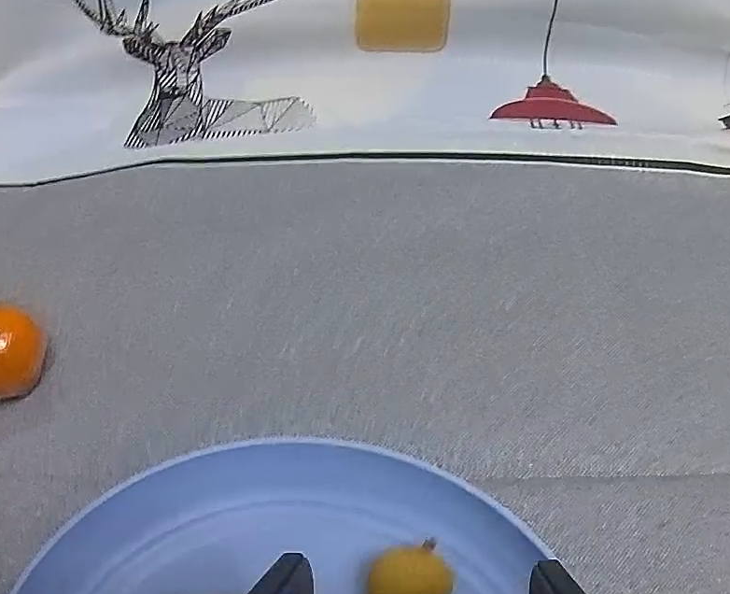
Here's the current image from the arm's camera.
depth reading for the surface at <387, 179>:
380 mm
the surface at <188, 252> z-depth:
347 mm
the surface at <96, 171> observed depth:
408 mm
